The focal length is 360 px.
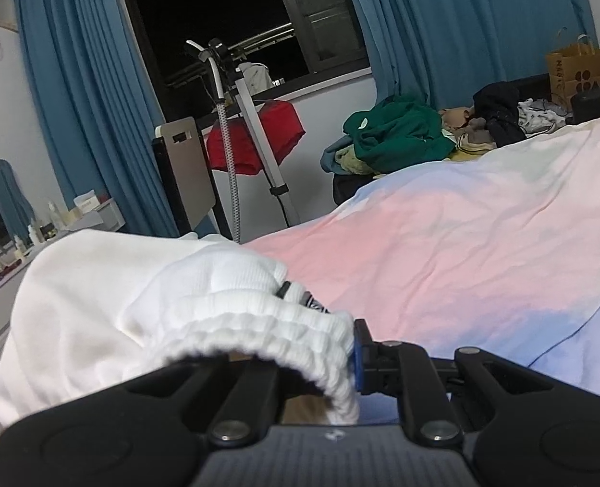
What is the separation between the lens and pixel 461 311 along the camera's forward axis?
1.043ft

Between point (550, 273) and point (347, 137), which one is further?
point (347, 137)

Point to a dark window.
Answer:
[215, 8]

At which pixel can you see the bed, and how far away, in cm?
(499, 253), 37.0 cm

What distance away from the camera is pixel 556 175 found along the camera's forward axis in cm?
46.5

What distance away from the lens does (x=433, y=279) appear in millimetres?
376

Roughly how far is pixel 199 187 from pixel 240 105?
1.102 ft

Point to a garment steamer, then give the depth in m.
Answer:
(255, 124), 1.165 m

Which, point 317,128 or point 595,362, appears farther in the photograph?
point 317,128

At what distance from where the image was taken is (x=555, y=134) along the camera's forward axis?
0.57 m

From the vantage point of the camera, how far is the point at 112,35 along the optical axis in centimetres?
152.6

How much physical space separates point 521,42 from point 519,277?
5.457 feet

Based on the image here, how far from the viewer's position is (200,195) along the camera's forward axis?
1.28 metres

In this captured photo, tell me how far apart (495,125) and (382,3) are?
776 millimetres

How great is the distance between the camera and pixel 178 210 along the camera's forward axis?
43.77 inches

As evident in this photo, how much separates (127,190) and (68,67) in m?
0.87

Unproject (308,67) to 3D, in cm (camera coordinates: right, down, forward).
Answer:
(2.7, -90.1, 169.2)

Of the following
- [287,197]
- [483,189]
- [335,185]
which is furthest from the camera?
[335,185]

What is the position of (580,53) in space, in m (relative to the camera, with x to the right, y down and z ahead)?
(1.258, -0.893, 1.098)

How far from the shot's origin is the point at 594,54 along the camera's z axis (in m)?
1.04
